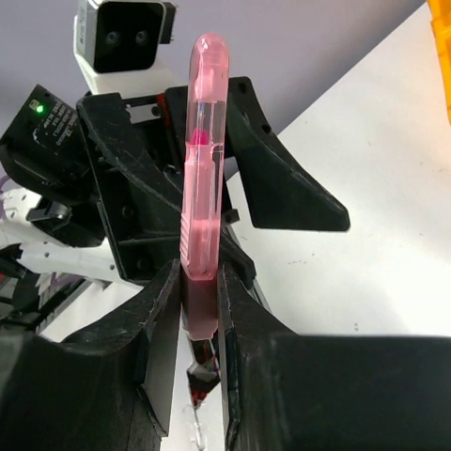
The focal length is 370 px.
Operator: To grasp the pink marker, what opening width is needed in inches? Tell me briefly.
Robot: roughly 0.5 inches
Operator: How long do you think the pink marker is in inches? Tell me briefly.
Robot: Best guess, 4.3 inches.
